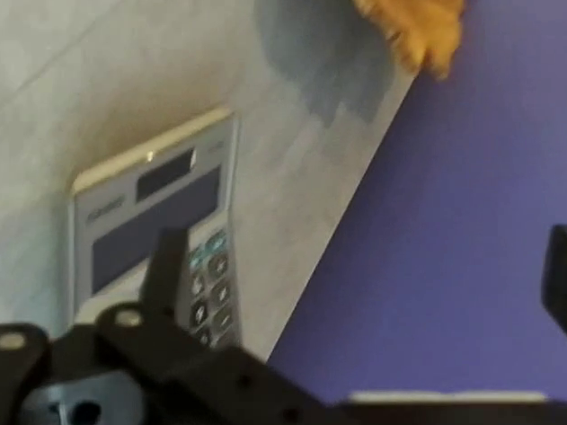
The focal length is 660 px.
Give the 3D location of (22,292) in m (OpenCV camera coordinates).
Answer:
(-0.092, 0.028, 0.230)

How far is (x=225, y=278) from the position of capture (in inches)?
13.52

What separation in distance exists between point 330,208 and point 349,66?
98 mm

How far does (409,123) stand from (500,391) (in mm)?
252

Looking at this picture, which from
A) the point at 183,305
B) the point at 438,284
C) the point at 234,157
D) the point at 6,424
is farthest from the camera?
the point at 438,284

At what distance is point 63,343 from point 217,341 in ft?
0.78

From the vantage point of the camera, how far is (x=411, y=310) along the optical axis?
0.46 metres

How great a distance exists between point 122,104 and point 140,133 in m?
0.02

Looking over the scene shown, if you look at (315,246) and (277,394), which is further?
(315,246)

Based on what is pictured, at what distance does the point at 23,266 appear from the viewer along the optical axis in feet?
0.75

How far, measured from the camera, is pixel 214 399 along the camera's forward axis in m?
0.09

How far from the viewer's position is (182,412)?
0.10 m

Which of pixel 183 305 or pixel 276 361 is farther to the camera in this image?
pixel 276 361

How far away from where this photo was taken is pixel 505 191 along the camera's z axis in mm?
502

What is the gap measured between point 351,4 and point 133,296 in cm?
26.3

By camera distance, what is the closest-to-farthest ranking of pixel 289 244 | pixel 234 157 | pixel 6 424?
pixel 6 424, pixel 234 157, pixel 289 244

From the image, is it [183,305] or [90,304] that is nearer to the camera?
[183,305]

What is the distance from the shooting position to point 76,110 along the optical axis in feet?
0.79

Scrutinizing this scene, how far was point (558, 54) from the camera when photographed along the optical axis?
22.53 inches

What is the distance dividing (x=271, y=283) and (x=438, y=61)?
7.79 inches

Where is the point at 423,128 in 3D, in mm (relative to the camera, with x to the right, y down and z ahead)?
(120, -72, 573)

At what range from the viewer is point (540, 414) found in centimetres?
9.7

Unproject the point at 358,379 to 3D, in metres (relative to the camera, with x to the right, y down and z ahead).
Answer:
(0.049, 0.110, 0.445)
